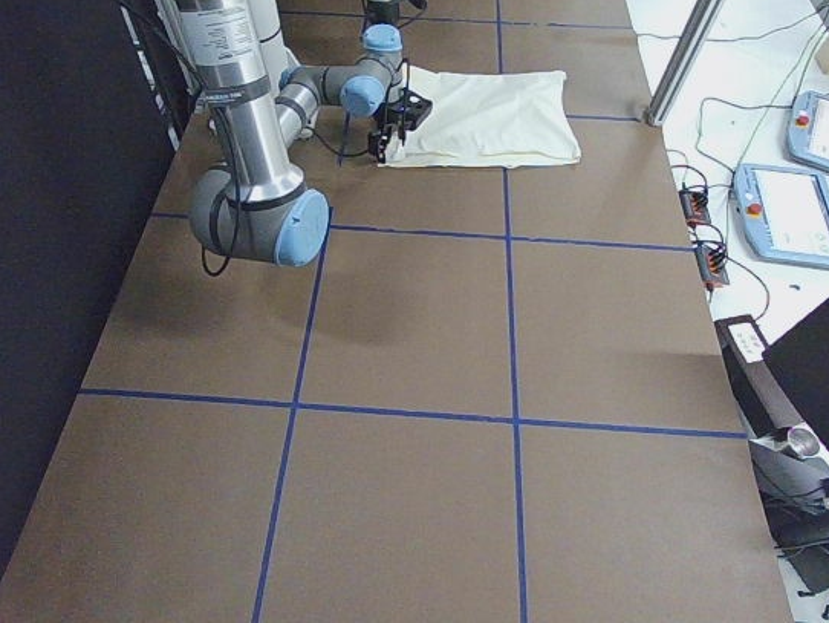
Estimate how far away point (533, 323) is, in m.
1.115
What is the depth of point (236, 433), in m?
0.992
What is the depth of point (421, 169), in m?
1.348
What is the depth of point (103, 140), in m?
1.130
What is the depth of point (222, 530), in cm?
90.6
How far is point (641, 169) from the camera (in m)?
1.354
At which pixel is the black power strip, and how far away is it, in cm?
(711, 257), 128.2 cm
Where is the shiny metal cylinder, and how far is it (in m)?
(800, 441), 1.063 m
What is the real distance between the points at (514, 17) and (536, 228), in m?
0.799
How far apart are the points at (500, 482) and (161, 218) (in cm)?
89.8
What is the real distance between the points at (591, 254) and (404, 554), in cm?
69.7
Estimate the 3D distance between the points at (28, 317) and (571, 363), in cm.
95.9
